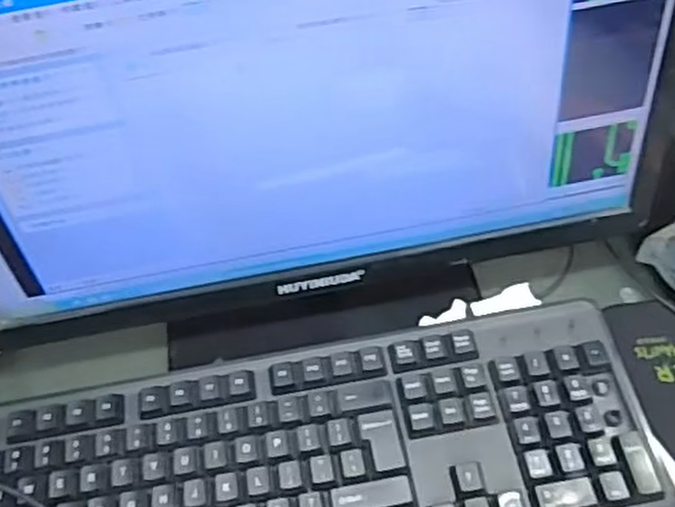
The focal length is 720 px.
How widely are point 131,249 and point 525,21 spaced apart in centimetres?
25.8

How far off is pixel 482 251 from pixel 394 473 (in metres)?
0.16

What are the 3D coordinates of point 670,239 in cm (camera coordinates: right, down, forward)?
(22.2, -1.1, 49.7)

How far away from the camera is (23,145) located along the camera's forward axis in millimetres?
359

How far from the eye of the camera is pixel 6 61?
0.32m

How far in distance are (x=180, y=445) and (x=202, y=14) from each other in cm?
26.3

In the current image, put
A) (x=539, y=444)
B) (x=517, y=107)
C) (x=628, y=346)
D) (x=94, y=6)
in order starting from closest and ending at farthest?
1. (x=94, y=6)
2. (x=517, y=107)
3. (x=539, y=444)
4. (x=628, y=346)

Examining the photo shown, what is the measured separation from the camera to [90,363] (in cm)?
56.9

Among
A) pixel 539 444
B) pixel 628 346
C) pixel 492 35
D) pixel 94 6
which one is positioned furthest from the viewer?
pixel 628 346

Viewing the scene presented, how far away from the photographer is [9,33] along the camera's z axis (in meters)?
0.31

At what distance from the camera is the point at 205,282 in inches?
18.00

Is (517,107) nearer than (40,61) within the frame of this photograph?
No

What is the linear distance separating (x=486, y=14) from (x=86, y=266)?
0.890ft

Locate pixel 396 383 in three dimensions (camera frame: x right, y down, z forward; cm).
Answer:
(3.6, 7.9, 46.7)

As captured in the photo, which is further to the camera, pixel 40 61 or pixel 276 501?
pixel 276 501

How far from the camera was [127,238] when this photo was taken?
1.387ft

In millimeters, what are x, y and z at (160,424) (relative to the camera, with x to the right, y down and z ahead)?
(-111, 105, 458)

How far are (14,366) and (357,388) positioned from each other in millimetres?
264

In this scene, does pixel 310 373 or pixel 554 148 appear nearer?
pixel 554 148

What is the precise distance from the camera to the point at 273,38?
0.34 meters

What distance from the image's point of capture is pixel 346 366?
1.548 feet

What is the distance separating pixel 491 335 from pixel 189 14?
0.28 meters

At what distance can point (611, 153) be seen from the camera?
43.6 cm
